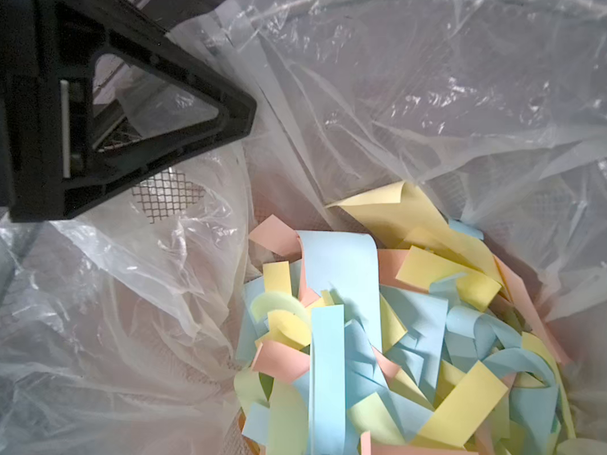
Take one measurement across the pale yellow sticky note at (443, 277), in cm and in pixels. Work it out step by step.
Physical size ≈ 5.0 cm
Edge pixels: (404, 262), (493, 297)
Size in the image = √((493 - 404)² + (297 - 262)²) = 96 px
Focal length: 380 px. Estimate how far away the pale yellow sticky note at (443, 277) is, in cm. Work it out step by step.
Distance from the camera = focal length × physical size / size in the image = 380 × 5.0 / 96 = 19.8 cm
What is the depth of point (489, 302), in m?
0.213
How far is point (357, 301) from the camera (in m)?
0.204
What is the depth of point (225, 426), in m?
0.228
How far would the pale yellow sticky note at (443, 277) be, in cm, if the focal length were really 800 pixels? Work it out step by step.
Distance from the camera = focal length × physical size / size in the image = 800 × 5.0 / 96 = 41.7 cm
